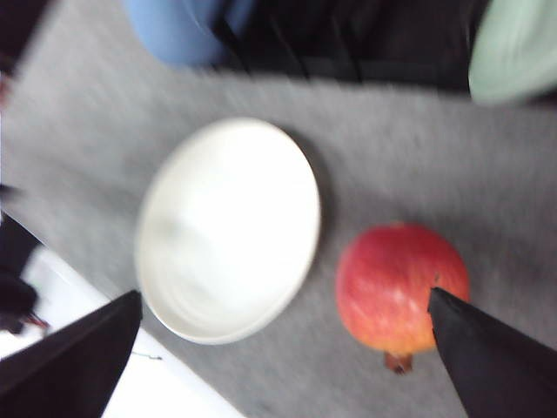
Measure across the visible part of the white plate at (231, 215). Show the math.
True size ≈ 20.3 cm
Opposite edges: (176, 333), (279, 128)
Size in pixels = √((279 − 176)² + (333 − 128)²) = 229 px
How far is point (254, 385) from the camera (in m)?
0.32
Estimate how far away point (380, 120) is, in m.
0.34
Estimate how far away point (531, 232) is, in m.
0.26
